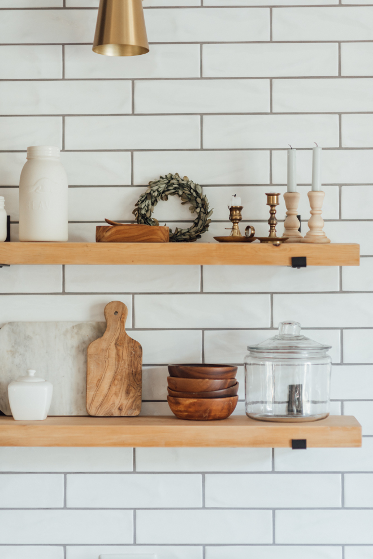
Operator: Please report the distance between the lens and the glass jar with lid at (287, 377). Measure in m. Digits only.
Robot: 1.60
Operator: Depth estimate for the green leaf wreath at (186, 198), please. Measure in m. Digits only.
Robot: 1.66
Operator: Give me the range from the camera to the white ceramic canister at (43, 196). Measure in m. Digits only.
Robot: 1.55
